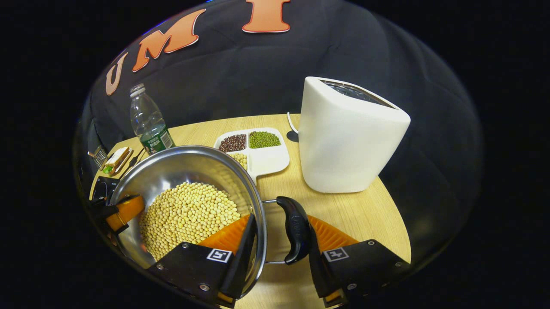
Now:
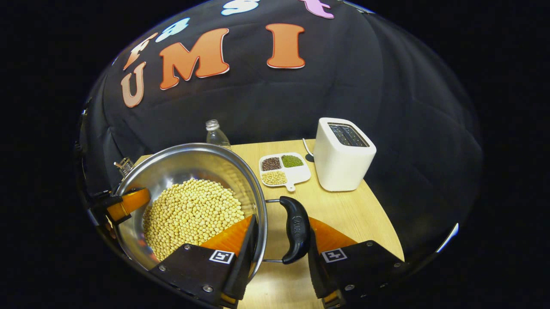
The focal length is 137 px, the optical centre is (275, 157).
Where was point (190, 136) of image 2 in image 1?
hidden
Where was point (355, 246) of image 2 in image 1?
on the gripper
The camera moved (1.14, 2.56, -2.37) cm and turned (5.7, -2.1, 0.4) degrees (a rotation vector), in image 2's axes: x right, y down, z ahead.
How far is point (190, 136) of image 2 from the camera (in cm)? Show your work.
Match in image 1: hidden, so can't triangulate
Depth by eye ≈ 51.0 cm
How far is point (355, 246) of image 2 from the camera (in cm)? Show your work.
Match in image 1: it moves with the camera, so can't triangulate
Depth by eye ≈ 6.2 cm
